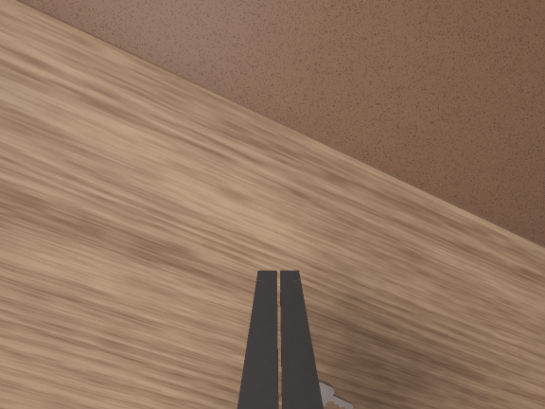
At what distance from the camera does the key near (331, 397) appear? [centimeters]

26.1 cm

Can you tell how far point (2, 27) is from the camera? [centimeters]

17.4 cm

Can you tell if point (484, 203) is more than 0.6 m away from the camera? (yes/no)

yes

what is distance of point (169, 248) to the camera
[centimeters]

21.7 cm

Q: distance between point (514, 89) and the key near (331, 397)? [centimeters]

102.1 cm

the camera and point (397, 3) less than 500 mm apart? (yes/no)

no

